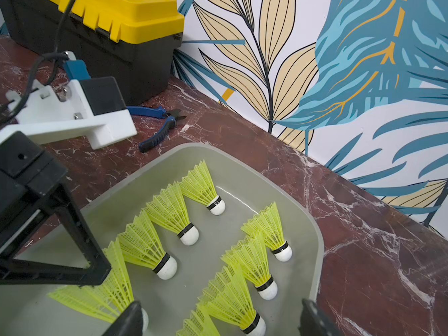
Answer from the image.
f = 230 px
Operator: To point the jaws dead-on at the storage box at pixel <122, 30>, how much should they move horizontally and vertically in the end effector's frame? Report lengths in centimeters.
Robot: Move the gripper 16.1cm left and 13.1cm up.
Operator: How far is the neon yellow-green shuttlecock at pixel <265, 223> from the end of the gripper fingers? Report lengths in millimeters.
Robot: Roughly 236mm.
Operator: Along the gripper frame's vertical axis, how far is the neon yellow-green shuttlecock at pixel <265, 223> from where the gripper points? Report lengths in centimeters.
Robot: Move the gripper 10.3cm down.
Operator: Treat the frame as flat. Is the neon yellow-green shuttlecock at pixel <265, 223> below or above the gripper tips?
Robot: In the frame, the neon yellow-green shuttlecock at pixel <265, 223> is above the gripper tips.
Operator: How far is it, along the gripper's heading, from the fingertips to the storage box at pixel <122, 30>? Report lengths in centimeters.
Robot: Roughly 36.1cm ahead of the tips.
